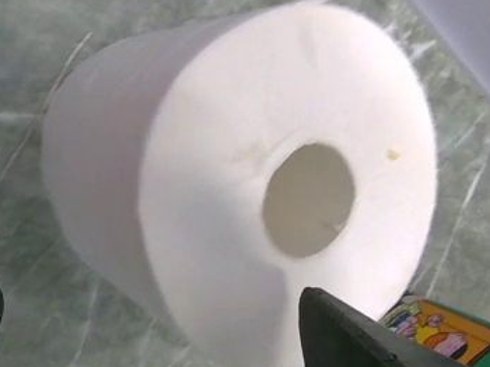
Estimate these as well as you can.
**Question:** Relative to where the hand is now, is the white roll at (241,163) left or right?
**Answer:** right

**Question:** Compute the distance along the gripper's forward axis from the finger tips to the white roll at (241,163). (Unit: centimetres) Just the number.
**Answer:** 2.5

